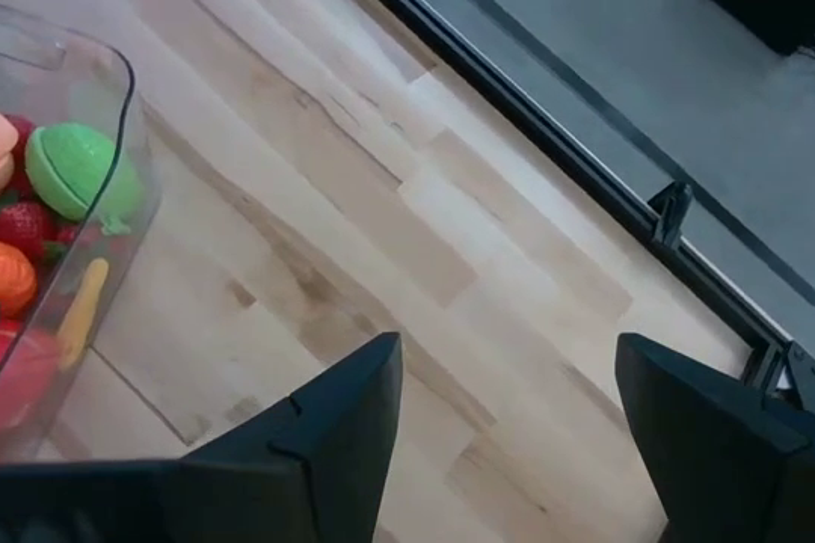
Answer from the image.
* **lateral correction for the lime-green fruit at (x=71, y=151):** Left
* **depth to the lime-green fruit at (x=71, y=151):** 0.289 m
